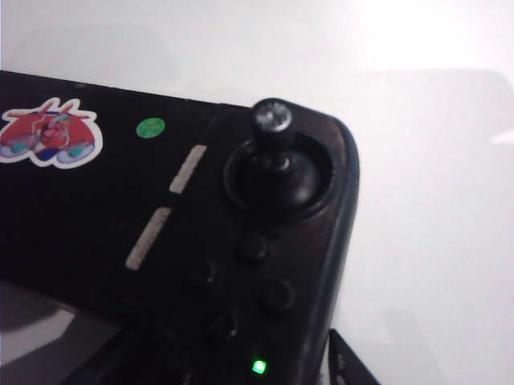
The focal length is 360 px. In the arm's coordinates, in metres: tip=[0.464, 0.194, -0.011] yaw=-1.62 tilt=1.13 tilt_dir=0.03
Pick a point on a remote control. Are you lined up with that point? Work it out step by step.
Remote control: pixel (188, 220)
Going straight down, the gripper lands at: (227, 333)
Offset right in the image: about -0.009 m
Offset up in the image: about 0.026 m
Image right, in the arm's axes = (cos(yaw), sin(yaw)) = (cos(-1.62), sin(-1.62)) = (-0.049, -0.999)
Image up, in the arm's axes = (-sin(yaw), cos(yaw)) = (0.999, -0.049)
Move = offset right * image right + offset up * image up = -0.009 * (-0.049, -0.999) + 0.026 * (0.999, -0.049) = (0.026, 0.008) m
Target = tip + move = (0.464, 0.194) + (0.026, 0.008) = (0.490, 0.202) m
Distance to move = sqrt(0.026^2 + 0.008^2) = 0.027 m
Lined up (within 0.02 m)? 0.027 >= 0.02, so no
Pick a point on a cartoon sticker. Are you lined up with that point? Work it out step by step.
Cartoon sticker: pixel (50, 134)
Going straight down, the gripper lands at: (227, 333)
Offset right in the image: about -0.063 m
Offset up in the image: about 0.063 m
Image right, in the arm's axes = (cos(yaw), sin(yaw)) = (cos(-1.62), sin(-1.62)) = (-0.049, -0.999)
Image up, in the arm's axes = (-sin(yaw), cos(yaw)) = (0.999, -0.049)
Move = offset right * image right + offset up * image up = -0.063 * (-0.049, -0.999) + 0.063 * (0.999, -0.049) = (0.066, 0.060) m
Target = tip + move = (0.464, 0.194) + (0.066, 0.060) = (0.530, 0.254) m
Distance to move = sqrt(0.066^2 + 0.060^2) = 0.089 m
Lined up (within 0.02 m)? 0.089 >= 0.02, so no
